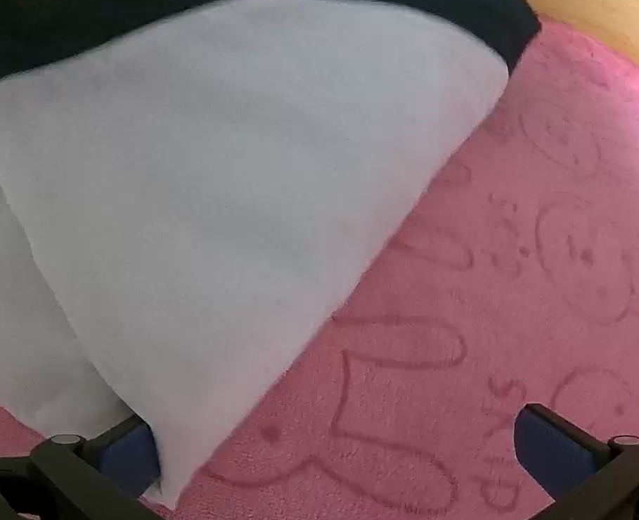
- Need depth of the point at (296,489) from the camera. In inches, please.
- about 5.7 in
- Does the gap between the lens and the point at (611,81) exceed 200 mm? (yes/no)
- yes
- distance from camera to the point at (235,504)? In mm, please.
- about 138 mm
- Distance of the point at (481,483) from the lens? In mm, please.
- about 154 mm
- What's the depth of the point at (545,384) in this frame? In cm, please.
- about 18.3 cm
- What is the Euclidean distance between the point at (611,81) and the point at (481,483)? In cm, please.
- about 37.6 cm
